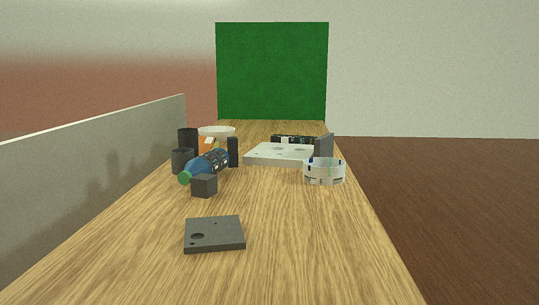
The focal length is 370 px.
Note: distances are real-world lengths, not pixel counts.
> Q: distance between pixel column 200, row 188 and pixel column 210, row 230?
around 7.2 inches
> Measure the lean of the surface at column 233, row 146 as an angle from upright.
around 0°
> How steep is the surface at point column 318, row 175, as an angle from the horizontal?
around 90°
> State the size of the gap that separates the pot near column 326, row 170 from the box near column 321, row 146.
around 1.4 inches
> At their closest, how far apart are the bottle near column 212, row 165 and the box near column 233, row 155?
around 0.7 inches
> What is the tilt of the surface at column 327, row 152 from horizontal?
around 90°
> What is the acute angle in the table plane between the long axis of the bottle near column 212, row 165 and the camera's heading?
around 17°
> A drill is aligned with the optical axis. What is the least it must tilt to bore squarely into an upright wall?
around 14°
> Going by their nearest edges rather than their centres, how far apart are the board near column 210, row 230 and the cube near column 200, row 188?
around 4.6 inches
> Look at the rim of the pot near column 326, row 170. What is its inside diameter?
around 3.9 inches
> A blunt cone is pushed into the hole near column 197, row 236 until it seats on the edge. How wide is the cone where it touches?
around 0.9 inches
